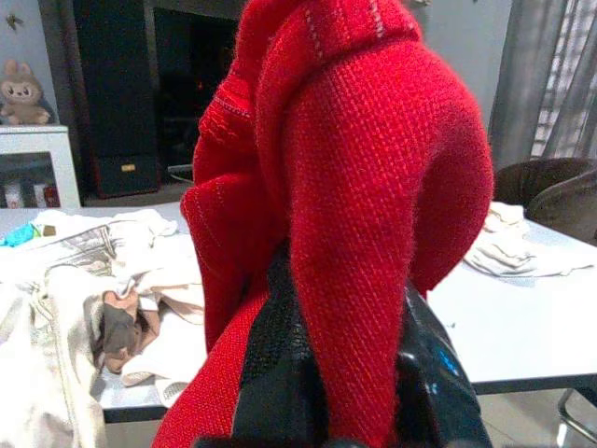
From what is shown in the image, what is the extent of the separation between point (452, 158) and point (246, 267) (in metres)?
0.064

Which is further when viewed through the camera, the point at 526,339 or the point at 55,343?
the point at 526,339

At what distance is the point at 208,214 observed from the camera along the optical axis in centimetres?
9.5

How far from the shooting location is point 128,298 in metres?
0.389

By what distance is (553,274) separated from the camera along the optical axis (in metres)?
0.616

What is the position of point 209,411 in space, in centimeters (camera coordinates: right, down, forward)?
(-2.0, 4.0, 8.2)

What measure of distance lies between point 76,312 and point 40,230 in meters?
0.361

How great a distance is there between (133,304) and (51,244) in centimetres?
21.5

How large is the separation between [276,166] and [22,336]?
0.390 meters

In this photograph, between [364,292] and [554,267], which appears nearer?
[364,292]

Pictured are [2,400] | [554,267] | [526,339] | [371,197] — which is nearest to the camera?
[371,197]

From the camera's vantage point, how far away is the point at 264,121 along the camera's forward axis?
0.063m

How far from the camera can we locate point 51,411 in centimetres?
30.4

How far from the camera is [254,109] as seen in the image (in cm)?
8.2

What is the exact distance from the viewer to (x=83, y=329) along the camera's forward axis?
1.152ft

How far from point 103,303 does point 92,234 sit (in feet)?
0.577

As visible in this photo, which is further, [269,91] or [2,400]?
[2,400]

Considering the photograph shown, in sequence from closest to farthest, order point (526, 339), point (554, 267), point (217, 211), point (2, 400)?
point (217, 211) → point (2, 400) → point (526, 339) → point (554, 267)

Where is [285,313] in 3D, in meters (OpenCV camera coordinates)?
(-0.003, 0.015, 0.066)

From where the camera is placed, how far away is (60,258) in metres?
0.494

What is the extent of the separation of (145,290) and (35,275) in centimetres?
15.9

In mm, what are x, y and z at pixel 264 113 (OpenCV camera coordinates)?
(-6, -19, 63)

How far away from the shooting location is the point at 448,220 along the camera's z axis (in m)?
0.079
